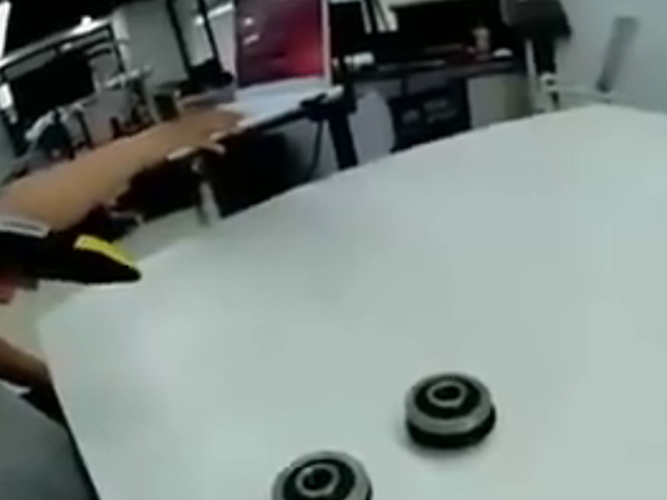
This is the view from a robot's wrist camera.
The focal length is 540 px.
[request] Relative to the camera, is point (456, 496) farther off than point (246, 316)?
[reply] no
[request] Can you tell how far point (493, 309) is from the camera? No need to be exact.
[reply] 343 millimetres
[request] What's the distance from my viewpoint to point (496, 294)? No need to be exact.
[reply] 360 millimetres
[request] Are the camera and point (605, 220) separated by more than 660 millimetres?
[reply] no
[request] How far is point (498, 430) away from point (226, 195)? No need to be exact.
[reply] 2741 millimetres
